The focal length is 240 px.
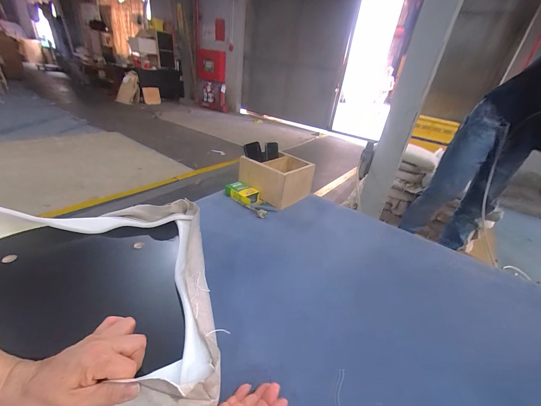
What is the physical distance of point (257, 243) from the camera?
2.217 ft

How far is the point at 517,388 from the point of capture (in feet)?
1.36

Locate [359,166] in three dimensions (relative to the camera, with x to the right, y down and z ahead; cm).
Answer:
(48.5, -19.7, 132.3)

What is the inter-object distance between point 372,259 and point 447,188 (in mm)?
805

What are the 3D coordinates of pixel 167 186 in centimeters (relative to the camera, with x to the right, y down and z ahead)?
(-106.2, -17.1, 249.2)

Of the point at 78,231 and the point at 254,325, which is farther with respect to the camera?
the point at 78,231

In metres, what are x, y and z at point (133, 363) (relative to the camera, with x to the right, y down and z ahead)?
(-0.175, 0.205, 0.311)

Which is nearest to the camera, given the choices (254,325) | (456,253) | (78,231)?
(254,325)

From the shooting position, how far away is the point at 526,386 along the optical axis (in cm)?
41.7

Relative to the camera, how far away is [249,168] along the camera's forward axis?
88.9 centimetres

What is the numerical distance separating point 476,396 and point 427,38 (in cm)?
116.2

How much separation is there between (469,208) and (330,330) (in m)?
1.24

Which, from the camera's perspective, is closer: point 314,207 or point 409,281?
point 409,281

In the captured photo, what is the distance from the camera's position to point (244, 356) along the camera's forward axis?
1.375 feet

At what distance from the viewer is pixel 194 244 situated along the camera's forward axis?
0.55 meters

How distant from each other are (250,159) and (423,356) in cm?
71.1

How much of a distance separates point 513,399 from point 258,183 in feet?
2.53

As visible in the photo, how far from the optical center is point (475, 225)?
4.324 ft

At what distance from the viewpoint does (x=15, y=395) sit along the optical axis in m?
0.25

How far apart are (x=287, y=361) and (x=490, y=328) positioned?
1.410 ft

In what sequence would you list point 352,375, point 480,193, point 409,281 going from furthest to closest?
point 480,193 → point 409,281 → point 352,375

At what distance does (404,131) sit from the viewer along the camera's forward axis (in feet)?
3.85

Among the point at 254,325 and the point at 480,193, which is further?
the point at 480,193
